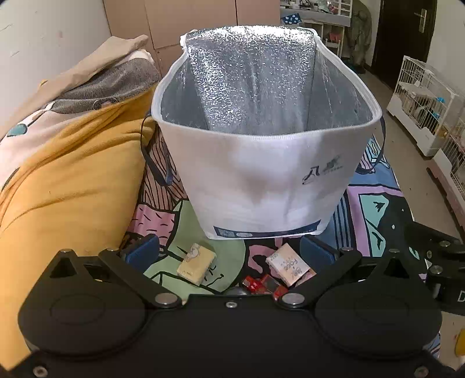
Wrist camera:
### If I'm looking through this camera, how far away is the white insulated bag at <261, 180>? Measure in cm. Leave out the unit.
23.6

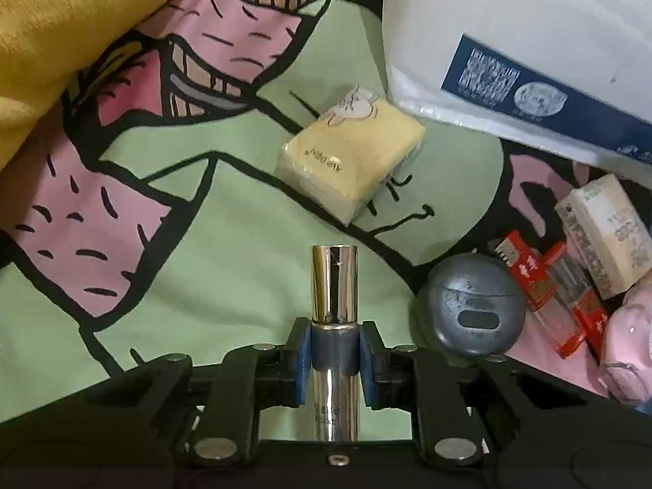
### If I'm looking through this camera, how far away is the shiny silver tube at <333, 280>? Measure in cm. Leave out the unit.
13.6

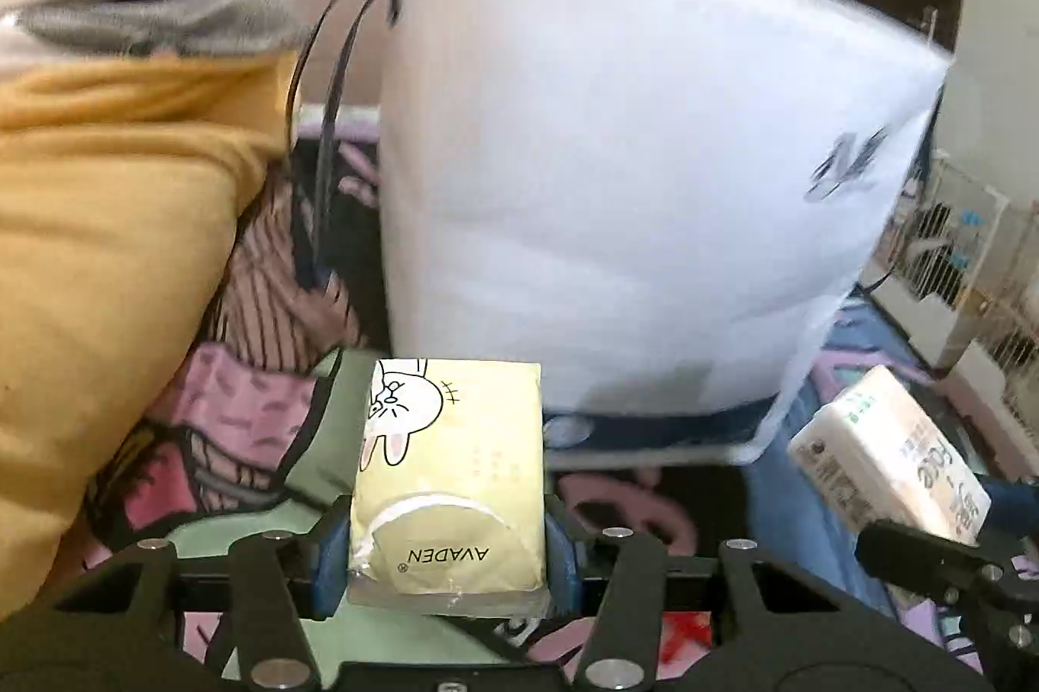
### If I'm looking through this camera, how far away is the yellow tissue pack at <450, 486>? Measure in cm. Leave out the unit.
13.1

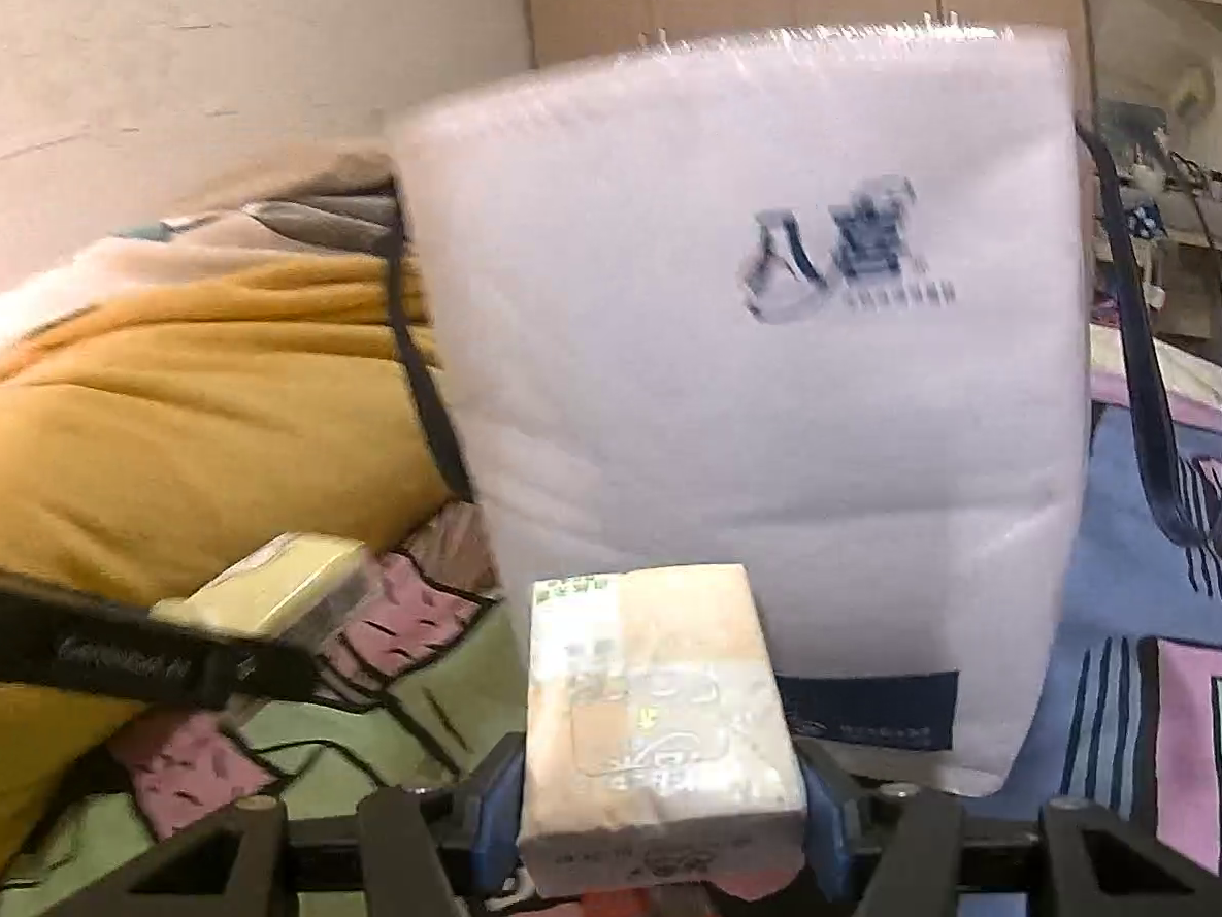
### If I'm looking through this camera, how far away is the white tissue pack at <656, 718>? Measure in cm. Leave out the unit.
12.7

